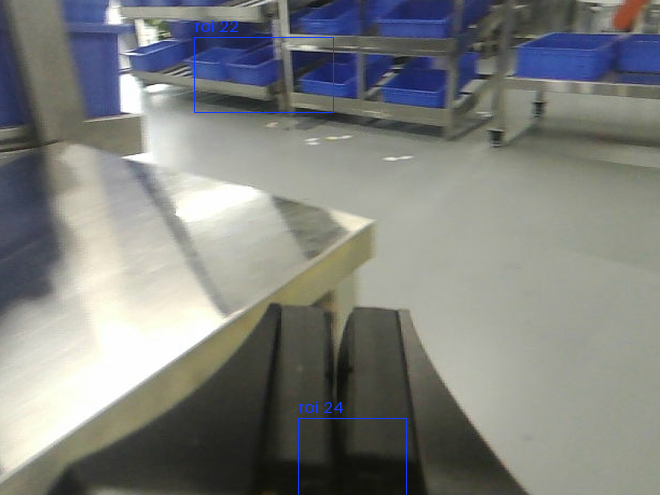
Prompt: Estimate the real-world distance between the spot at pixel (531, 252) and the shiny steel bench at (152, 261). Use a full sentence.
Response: As the crow flies, the spot at pixel (531, 252) to the shiny steel bench at (152, 261) is 1.67 m.

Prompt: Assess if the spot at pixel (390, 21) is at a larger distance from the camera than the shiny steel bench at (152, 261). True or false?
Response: true

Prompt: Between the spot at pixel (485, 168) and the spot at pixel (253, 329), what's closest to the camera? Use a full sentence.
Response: Of the spot at pixel (485, 168) and the spot at pixel (253, 329), the one in front from the camera's view is the spot at pixel (253, 329).

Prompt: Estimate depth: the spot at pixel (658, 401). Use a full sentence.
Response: The range from the camera to the spot at pixel (658, 401) is 1.25 m.

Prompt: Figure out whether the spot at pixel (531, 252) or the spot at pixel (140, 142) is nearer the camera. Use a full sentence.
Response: Of the spot at pixel (140, 142) and the spot at pixel (531, 252), the camera is closer to the spot at pixel (140, 142).

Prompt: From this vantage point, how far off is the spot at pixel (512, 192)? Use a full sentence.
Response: The estimated depth of the spot at pixel (512, 192) from the camera is 2.33 m.

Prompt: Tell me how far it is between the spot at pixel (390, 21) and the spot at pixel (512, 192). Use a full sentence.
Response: In the real scene, the spot at pixel (390, 21) and the spot at pixel (512, 192) are separated by 1.30 m, point to point.

